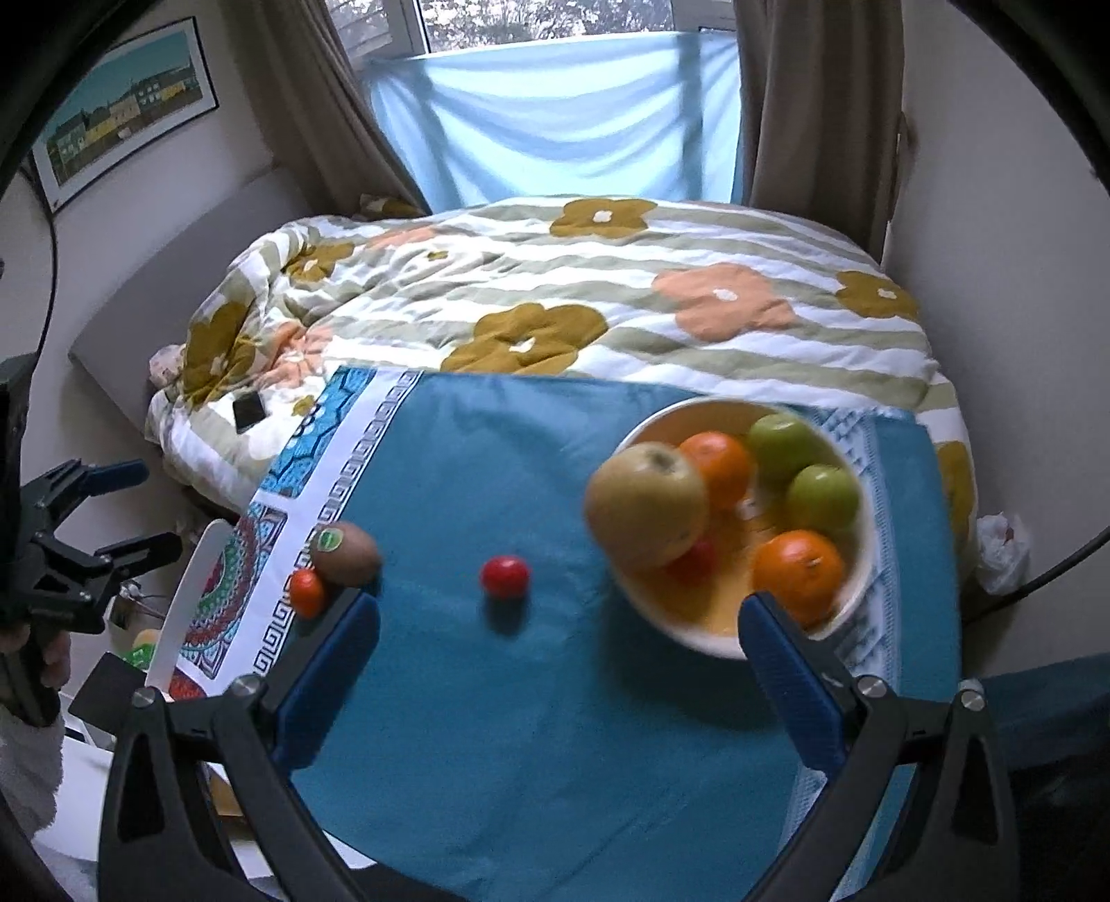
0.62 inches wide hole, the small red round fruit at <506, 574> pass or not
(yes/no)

no

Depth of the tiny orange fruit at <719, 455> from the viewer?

I'd say 10.4 inches.

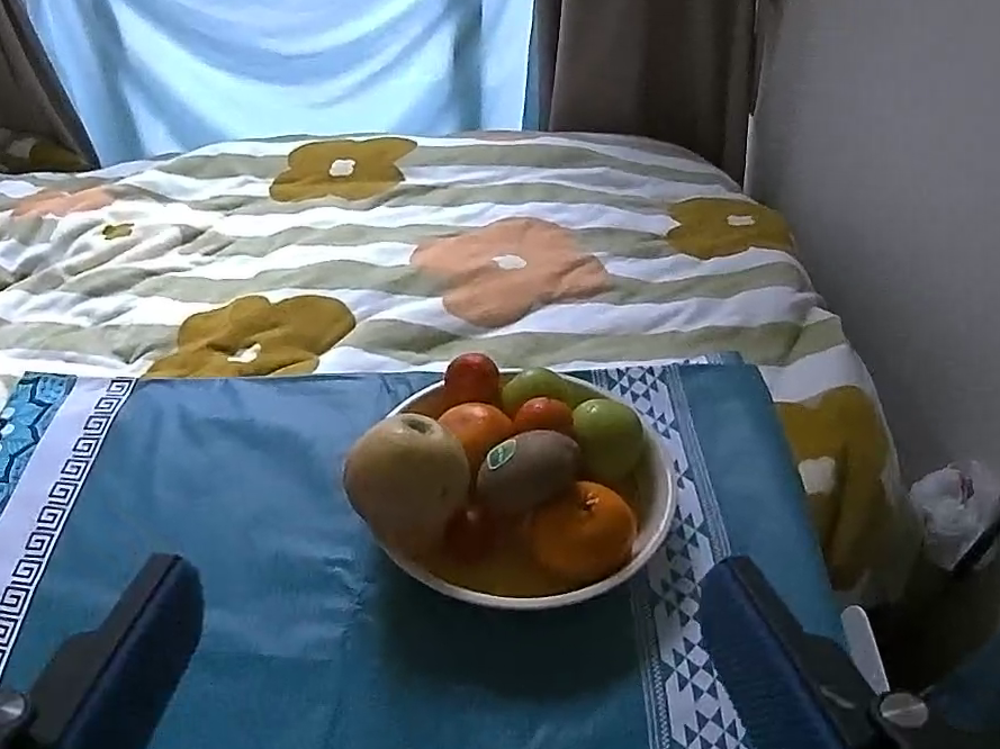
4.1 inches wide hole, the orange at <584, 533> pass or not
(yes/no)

yes

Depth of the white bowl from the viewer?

I'd say 16.8 inches.

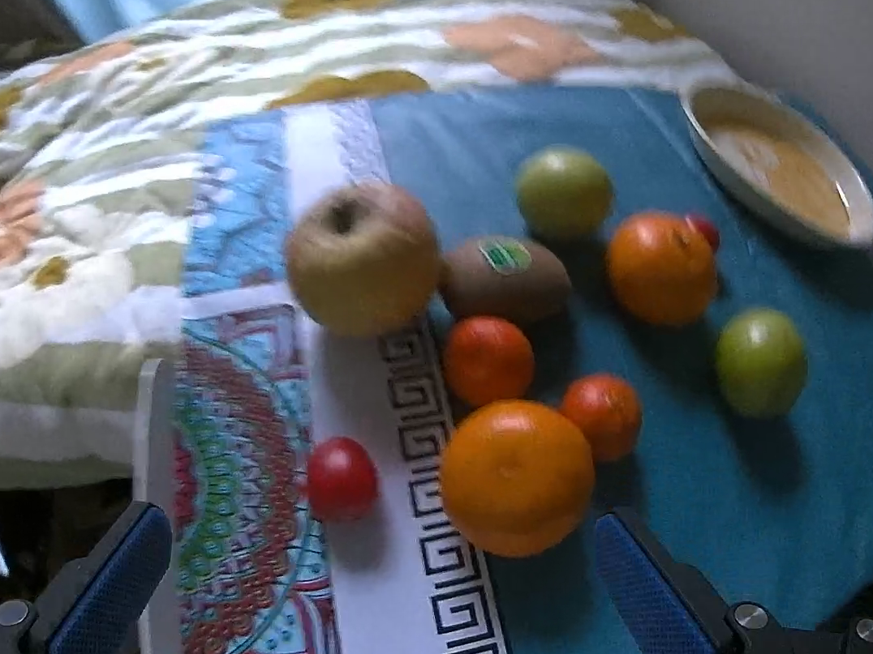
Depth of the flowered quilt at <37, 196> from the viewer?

I'd say 25.5 inches.

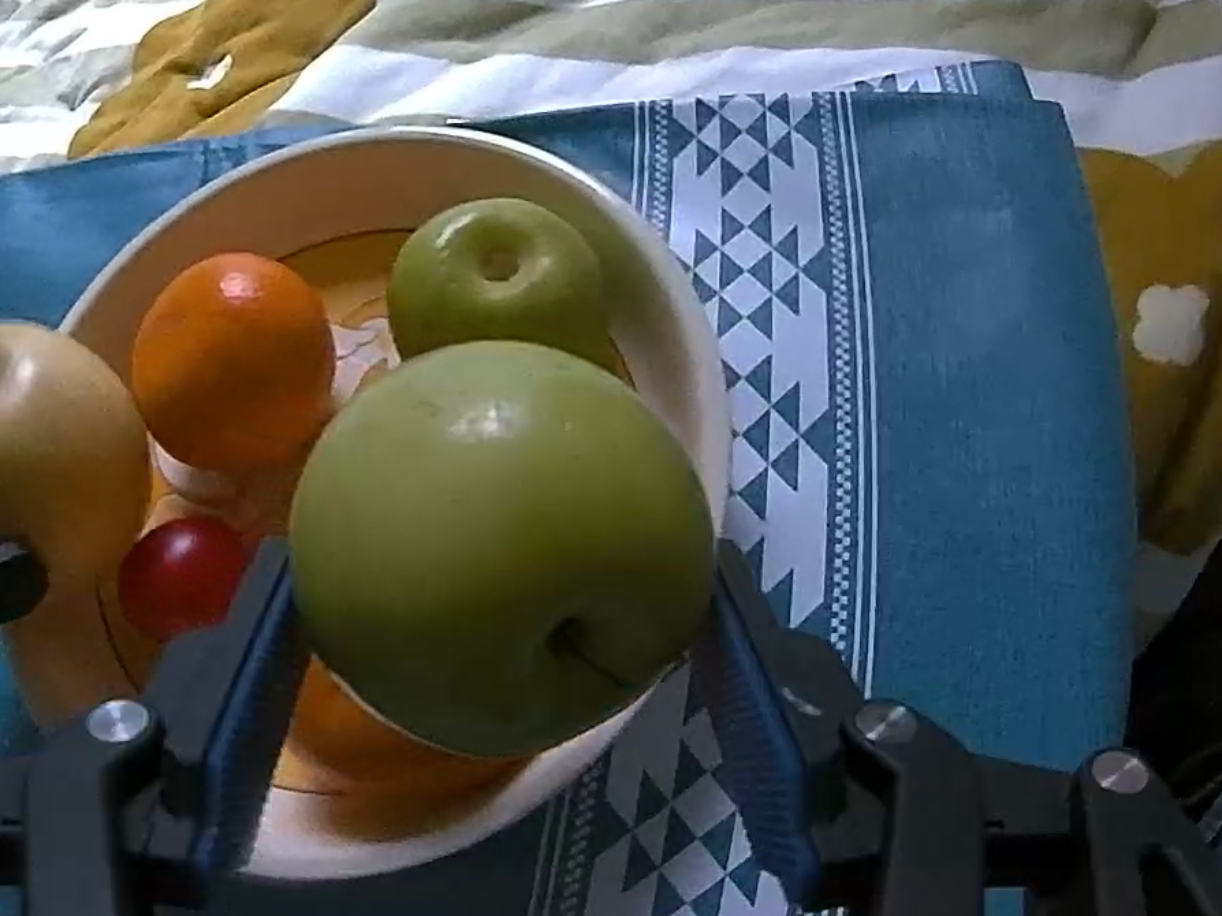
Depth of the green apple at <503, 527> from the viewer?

I'd say 3.4 inches.

